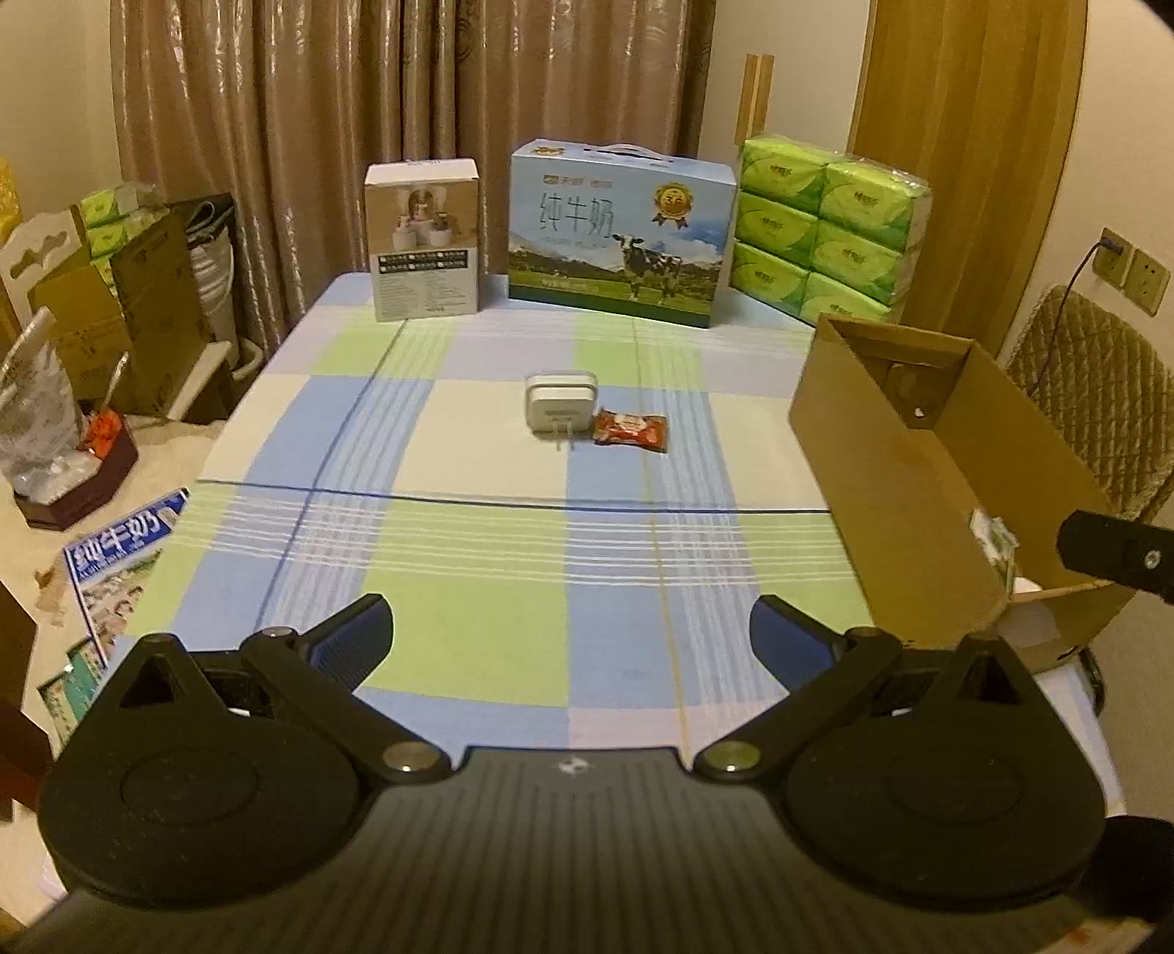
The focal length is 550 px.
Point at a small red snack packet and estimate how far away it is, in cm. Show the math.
Pixel: (613, 428)
Edge pixels: (593, 426), (667, 434)
Size in pixels = √((667 - 593)² + (434 - 426)²) = 74 px
True size ≈ 6.8 cm
Distance from the camera = focal length · true size / size in pixels = 550 · 6.8 / 74 = 50.5 cm
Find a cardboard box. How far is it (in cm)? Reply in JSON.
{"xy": [422, 207], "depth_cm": 55.8}
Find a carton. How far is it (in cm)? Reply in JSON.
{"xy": [625, 230], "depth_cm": 61.8}
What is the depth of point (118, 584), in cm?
48.8
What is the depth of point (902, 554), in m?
0.34
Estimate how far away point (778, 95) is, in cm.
80.9
